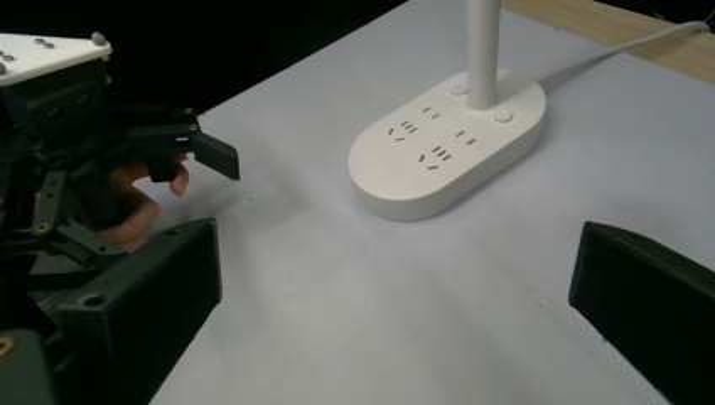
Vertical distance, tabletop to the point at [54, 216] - 5.1 inches.
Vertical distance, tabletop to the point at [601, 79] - 0.0 inches.
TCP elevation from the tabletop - 6.1 inches.
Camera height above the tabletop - 9.7 inches.
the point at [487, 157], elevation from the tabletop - 1.2 inches.
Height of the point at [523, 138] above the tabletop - 0.9 inches.
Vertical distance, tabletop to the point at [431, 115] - 1.2 inches.
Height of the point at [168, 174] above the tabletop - 3.0 inches.
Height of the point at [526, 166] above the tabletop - 0.0 inches.
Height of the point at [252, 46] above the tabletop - 0.8 inches.
